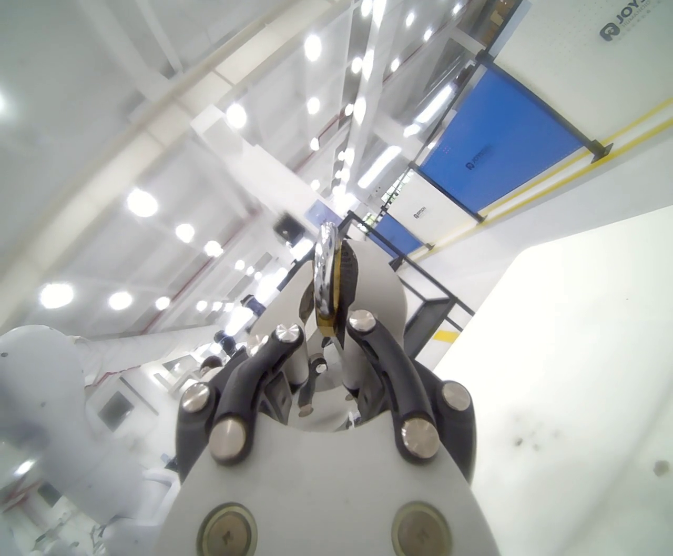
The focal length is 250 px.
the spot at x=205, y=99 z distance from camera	2.7 m
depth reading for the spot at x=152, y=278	4.1 m
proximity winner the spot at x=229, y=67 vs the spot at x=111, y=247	the spot at x=229, y=67
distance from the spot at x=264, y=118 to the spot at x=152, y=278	3.1 m
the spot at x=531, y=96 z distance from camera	1.7 m
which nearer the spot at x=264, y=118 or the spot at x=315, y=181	the spot at x=264, y=118
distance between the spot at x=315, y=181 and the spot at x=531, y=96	4.5 m
